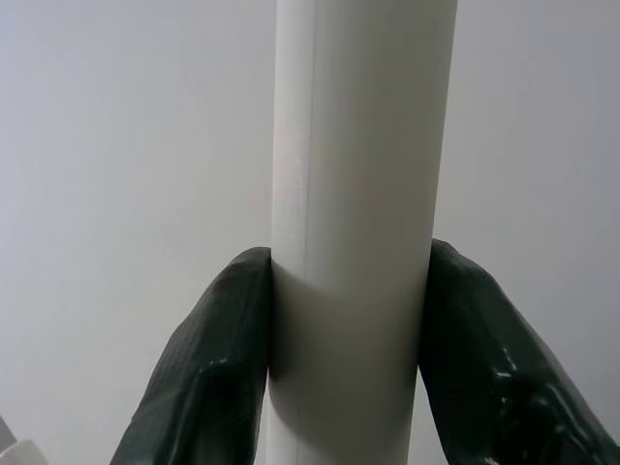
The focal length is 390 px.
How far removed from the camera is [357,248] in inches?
2.80

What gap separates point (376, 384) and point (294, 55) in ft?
0.211

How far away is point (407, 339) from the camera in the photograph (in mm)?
77

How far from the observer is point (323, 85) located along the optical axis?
0.227 feet

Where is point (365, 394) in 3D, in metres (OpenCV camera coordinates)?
(0.011, 0.033, 0.077)

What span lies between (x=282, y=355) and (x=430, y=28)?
0.067 m

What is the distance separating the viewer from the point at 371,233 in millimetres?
71

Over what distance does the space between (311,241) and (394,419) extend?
0.041 meters

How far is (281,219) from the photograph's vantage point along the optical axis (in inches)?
2.98

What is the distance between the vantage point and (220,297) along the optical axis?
67mm

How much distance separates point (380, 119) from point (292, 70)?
19mm

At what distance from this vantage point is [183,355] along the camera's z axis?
0.061 metres

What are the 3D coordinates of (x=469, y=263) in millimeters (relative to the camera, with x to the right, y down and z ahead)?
(31, 7, 76)

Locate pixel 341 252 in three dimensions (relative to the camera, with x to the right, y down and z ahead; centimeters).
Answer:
(0.6, 0.5, 7.2)

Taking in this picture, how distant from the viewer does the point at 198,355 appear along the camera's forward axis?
6.1 cm

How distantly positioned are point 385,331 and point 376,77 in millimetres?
46

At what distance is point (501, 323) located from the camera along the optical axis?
63mm

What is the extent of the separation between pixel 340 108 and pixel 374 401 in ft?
0.185
